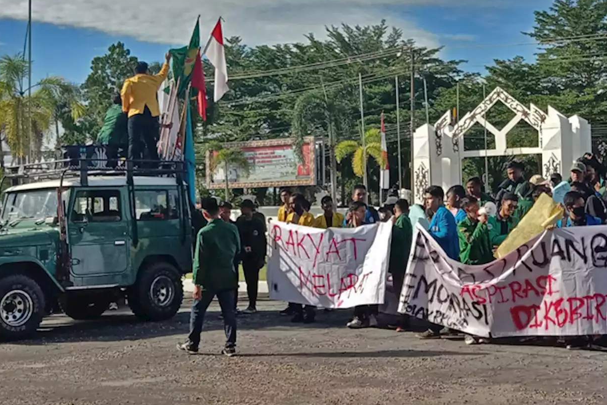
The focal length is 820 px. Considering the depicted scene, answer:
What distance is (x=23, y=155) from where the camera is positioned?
31.6 metres

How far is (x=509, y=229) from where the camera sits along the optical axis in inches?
410

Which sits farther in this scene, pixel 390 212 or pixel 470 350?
pixel 390 212

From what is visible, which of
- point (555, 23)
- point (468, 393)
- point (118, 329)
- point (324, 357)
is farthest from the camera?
point (555, 23)

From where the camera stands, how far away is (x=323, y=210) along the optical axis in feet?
40.3

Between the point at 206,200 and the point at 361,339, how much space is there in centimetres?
258

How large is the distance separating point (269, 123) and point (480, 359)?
54.0 meters

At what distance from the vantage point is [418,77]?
199ft

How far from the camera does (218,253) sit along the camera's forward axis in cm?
902

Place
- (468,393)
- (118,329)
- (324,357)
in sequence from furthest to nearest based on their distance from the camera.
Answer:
(118,329)
(324,357)
(468,393)

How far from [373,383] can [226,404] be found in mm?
1454

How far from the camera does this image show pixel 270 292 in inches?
489

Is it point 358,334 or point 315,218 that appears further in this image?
point 315,218

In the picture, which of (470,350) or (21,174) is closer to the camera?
(470,350)

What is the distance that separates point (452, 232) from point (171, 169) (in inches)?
194

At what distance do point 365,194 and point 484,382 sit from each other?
5179 millimetres

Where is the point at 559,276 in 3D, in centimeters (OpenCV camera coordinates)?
(279, 80, 895)

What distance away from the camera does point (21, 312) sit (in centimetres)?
1057

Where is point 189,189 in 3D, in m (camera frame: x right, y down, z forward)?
(-1.83, -0.21, 13.18)

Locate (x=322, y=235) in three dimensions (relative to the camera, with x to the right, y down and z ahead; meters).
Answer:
(0.26, 0.47, 11.61)

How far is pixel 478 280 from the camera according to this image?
952cm

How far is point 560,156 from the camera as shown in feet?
98.3

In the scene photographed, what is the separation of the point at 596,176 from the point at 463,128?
2065 cm
